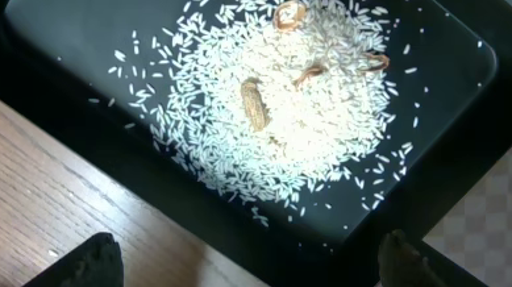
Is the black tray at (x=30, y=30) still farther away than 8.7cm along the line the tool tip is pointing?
yes

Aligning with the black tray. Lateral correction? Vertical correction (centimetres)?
12.5cm left, then 0.1cm up

